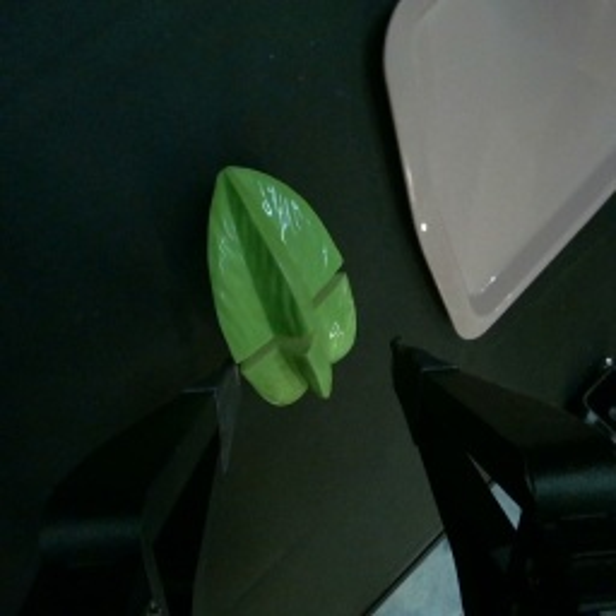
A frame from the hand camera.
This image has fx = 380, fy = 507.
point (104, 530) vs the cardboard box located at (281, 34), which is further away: Not in this picture.
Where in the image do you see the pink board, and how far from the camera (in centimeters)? (530, 121), 20 cm
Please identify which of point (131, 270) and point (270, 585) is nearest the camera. Point (131, 270).
